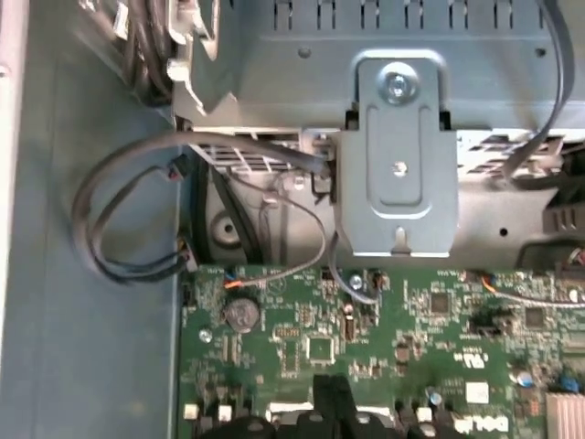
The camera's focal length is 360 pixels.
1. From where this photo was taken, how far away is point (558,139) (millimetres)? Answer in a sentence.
From the viewpoint of this photo, point (558,139) is 161 millimetres away.
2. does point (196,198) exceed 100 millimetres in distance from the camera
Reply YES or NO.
YES
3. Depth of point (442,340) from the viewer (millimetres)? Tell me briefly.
Along the camera's viewing axis, point (442,340) is 223 millimetres out.
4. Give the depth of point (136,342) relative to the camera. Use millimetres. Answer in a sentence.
From where the picture was taken, point (136,342) is about 176 millimetres away.
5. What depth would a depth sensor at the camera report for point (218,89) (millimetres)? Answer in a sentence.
The distance from the camera to point (218,89) comes out to 123 millimetres.
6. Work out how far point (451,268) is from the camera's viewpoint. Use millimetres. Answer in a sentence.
From where the picture was taken, point (451,268) is about 227 millimetres away.
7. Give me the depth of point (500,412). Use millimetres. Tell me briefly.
In camera coordinates, point (500,412) has a depth of 218 millimetres.
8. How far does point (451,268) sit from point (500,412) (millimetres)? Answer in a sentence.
The actual distance between point (500,412) and point (451,268) is close to 92 millimetres.
